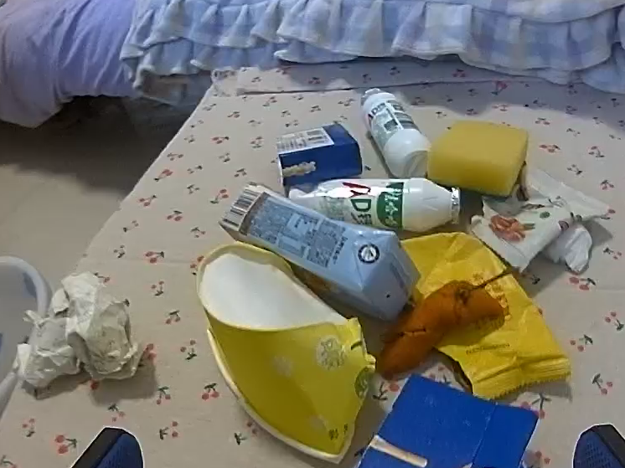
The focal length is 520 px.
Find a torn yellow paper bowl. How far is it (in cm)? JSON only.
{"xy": [287, 357], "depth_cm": 22.4}
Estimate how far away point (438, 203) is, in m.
0.33
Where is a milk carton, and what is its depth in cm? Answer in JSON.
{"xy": [323, 249], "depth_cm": 26.9}
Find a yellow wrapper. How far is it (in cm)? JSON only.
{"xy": [495, 338], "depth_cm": 27.8}
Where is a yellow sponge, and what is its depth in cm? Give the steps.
Position in the image: (480, 152)
Edge pixels: (430, 144), (523, 166)
Span in the image = sqrt((523 - 430)^2 + (166 - 144)^2) = 96 px
Physical span ≈ 6.7 cm
Depth = focal length * physical span / span in the image = 520 * 6.7 / 96 = 36.3 cm
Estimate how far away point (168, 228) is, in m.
0.38
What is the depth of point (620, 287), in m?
0.30
